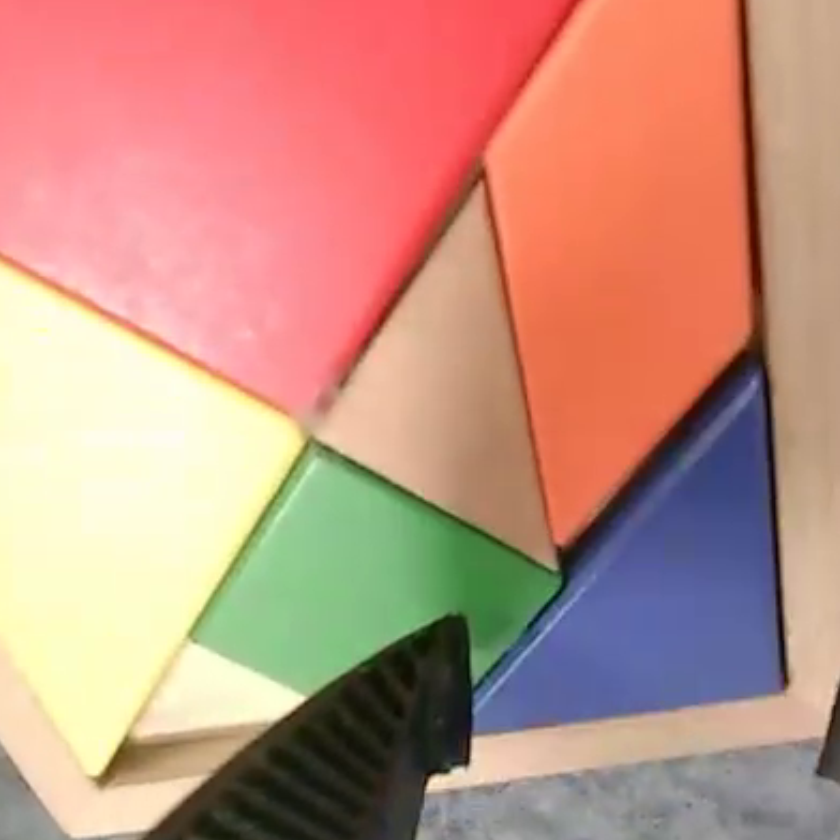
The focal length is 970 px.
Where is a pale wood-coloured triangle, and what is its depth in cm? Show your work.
Location: (444, 414)
Endpoints: (332, 405), (518, 371)
Span in the image = √((518 − 332)² + (405 − 371)²) = 189 px
Physical span ≈ 2.1 cm
Depth = focal length × physical span / span in the image = 970 × 2.1 / 189 = 10.8 cm
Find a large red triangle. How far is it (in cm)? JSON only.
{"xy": [208, 159], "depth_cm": 9.5}
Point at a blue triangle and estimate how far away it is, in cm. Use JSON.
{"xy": [667, 588], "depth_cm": 12.1}
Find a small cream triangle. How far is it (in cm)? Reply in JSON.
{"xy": [217, 695], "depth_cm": 14.0}
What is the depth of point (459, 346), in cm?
10.4
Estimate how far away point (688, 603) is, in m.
0.123
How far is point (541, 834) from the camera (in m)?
0.160
